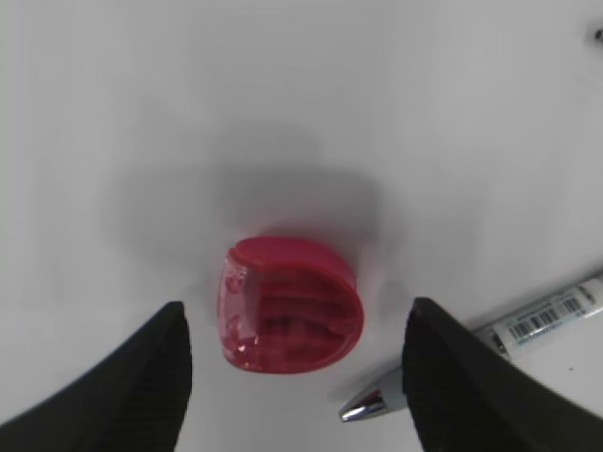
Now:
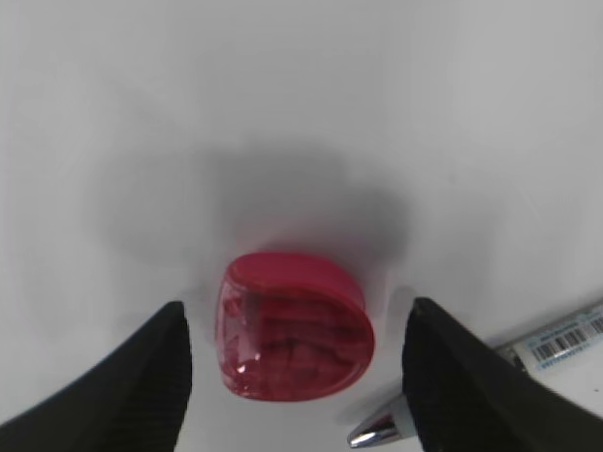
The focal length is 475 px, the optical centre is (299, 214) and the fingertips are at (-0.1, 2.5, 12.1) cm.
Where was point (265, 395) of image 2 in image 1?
[263, 368]
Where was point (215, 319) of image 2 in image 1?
[217, 299]
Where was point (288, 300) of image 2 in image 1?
[285, 279]
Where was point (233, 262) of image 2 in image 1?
[234, 246]
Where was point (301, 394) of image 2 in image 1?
[297, 367]
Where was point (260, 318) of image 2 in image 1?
[259, 297]
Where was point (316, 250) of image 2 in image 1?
[311, 235]
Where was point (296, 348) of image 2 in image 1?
[291, 325]
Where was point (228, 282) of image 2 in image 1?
[230, 262]
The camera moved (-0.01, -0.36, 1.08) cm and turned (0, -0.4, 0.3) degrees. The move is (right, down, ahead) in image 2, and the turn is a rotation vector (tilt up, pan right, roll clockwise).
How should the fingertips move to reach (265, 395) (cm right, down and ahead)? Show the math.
Match in image 1: (263, 368)
Lens distortion: small
Without the rotation = (263, 368) rotated by (0, 0.4, -0.3) degrees = (267, 368)
Parallax in y = 368 - 395 = -27 px
Pixels from centre = 368 - 214 = 154 px
Depth = (focal length * move down - pixels from centre * move ahead) / parallax = (475 * (-0.36) - 154 * 1.08) / (-27) = (-171 - 166.32) / (-27) = -337.32 / (-27) = 12.5 cm
Right of the camera = (x - centre x) * depth / focal length = (265 - 299) * 12.5 / 475 = -0.9 cm
Down from the camera = (y - centre y) * depth / focal length = (395 - 214) * 12.5 / 475 = 4.8 cm
Offset = (right, down, depth) - fingertips = (-0.9, 4.8, 12.5) - (-0.1, 2.5, 12.1) = (-0.8, 2.3, 0.4) cm
Between the fingers? no
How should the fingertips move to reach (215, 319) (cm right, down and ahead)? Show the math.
Match in image 1: (217, 299)
Lens distortion: small
Without the rotation = (217, 299) rotated by (0, 0.4, -0.3) degrees = (221, 299)
Parallax in y = 299 - 319 = -20 px
Pixels from centre = 299 - 214 = 85 px
Depth = (focal length * move down - pixels from centre * move ahead) / parallax = (475 * (-0.36) - 85 * 1.08) / (-20) = (-171 - 91.8) / (-20) = -262.8 / (-20) = 13.1 cm
Right of the camera = (x - centre x) * depth / focal length = (215 - 299) * 13.1 / 475 = -2.3 cm
Down from the camera = (y - centre y) * depth / focal length = (319 - 214) * 13.1 / 475 = 2.9 cm
Offset = (right, down, depth) - fingertips = (-2.3, 2.9, 13.1) - (-0.1, 2.5, 12.1) = (-2.2, 0.4, 1.0) cm
Between the fingers? maybe
